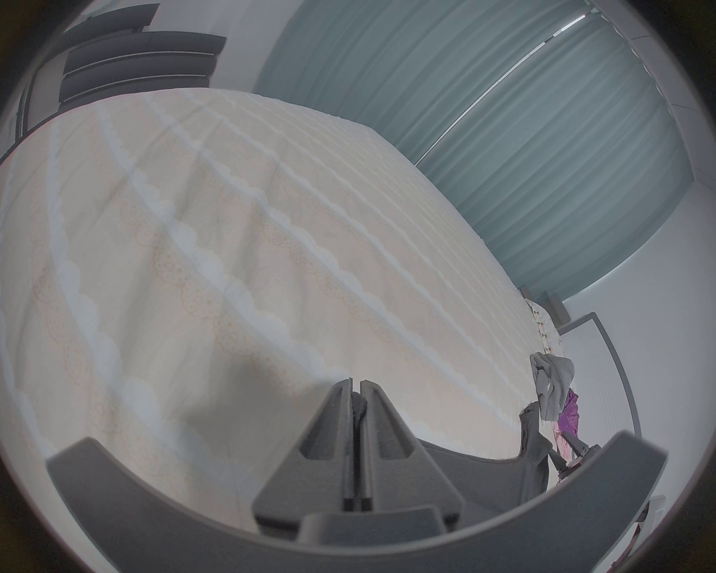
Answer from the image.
Prompt: Pick the farther one: the spot at pixel (415, 300) or the spot at pixel (231, 182).
Response: The spot at pixel (415, 300)

Prompt: Pick the farther one: the spot at pixel (368, 143) or the spot at pixel (406, 405).
Response: The spot at pixel (368, 143)

Prompt: Pick the farther one: the spot at pixel (227, 340) or the spot at pixel (400, 297).
Response: The spot at pixel (400, 297)

Prompt: Q: distance between the spot at pixel (400, 297) and the spot at pixel (368, 143) (millimetres)?
Response: About 599 millimetres

Prompt: If I'm looking through this camera, how far away is the spot at pixel (443, 407) (millimetres)?
Response: About 157 millimetres

